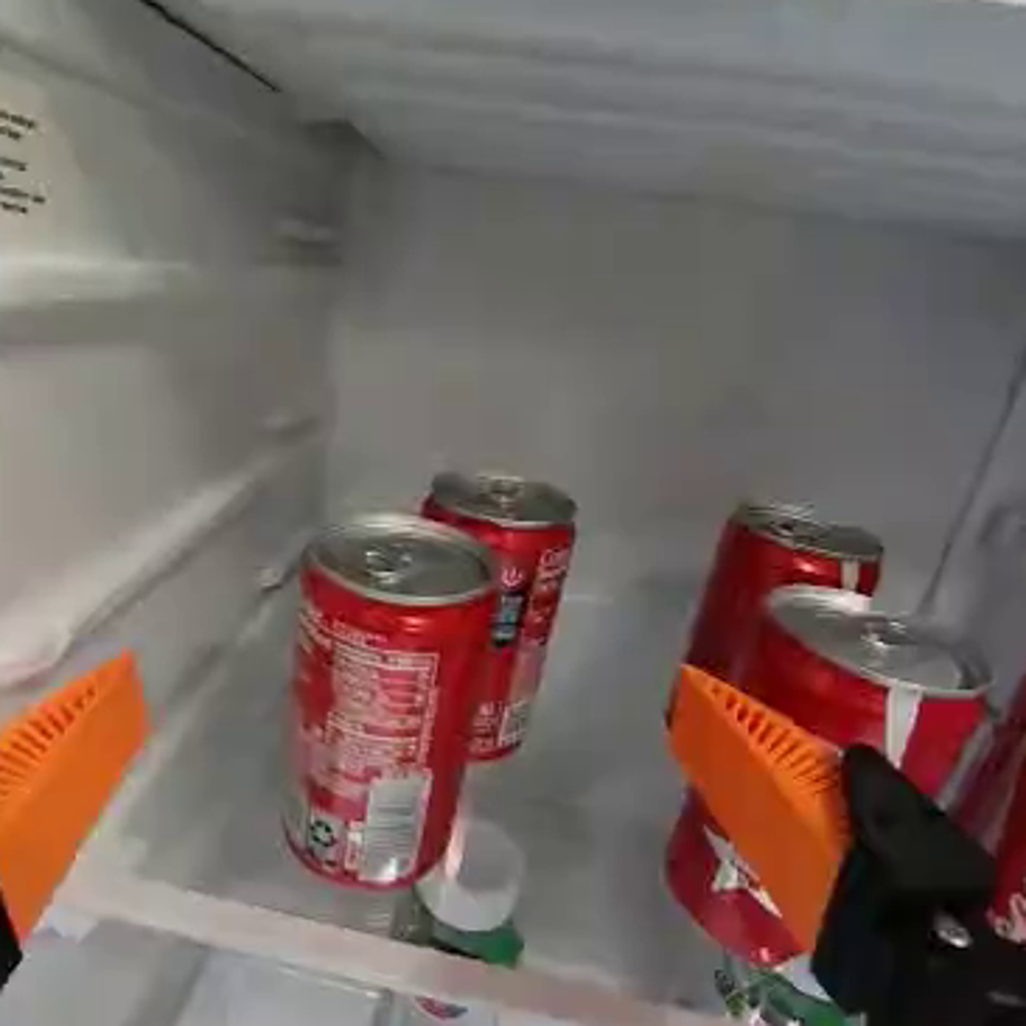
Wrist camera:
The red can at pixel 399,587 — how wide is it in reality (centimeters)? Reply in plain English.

The breadth of the red can at pixel 399,587 is about 4.9 cm.

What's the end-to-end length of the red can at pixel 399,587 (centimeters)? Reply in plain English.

The length of the red can at pixel 399,587 is about 10.9 cm.

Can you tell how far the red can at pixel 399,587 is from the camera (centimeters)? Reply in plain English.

In camera coordinates, the red can at pixel 399,587 has a depth of 17.5 cm.

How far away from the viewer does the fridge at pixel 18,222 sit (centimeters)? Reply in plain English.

Looking through the camera, the fridge at pixel 18,222 is about 14.2 cm away.

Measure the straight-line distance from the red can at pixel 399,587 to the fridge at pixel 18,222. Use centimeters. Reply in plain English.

A string stretched from the red can at pixel 399,587 to the fridge at pixel 18,222 would measure 11.8 cm.

